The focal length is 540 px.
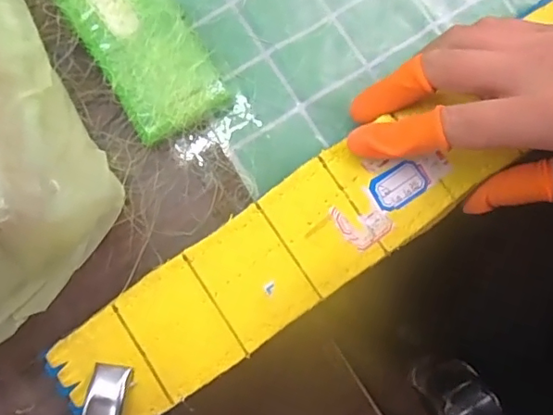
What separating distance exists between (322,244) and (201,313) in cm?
7.0

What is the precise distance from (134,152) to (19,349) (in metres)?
0.12

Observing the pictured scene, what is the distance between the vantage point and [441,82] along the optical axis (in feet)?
0.87

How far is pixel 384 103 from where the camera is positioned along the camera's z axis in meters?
0.28

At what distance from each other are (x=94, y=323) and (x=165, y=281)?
0.04m

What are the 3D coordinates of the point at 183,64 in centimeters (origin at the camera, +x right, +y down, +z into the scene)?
(-5.2, -8.1, 30.7)

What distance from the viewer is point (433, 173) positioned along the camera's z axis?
284mm

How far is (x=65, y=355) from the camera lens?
27.0 centimetres

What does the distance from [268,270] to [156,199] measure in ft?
0.26

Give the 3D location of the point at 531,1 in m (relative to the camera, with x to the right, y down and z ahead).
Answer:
(0.156, -0.126, 0.327)

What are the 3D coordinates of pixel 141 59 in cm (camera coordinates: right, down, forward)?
(-7.6, -8.4, 30.7)

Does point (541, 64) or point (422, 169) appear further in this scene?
point (422, 169)

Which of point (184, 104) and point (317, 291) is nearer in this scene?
point (317, 291)

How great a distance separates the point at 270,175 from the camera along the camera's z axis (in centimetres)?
30.9

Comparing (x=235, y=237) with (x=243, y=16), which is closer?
(x=235, y=237)

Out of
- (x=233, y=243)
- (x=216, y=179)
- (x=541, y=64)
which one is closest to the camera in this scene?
(x=541, y=64)

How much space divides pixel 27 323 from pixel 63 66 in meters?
0.15

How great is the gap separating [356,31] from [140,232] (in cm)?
17.3

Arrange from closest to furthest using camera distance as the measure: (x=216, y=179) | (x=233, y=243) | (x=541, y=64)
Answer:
(x=541, y=64) → (x=233, y=243) → (x=216, y=179)

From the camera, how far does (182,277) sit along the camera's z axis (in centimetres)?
27.5

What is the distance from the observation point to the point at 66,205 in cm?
24.1

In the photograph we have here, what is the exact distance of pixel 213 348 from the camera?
0.27m

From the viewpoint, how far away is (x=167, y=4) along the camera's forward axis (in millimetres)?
315
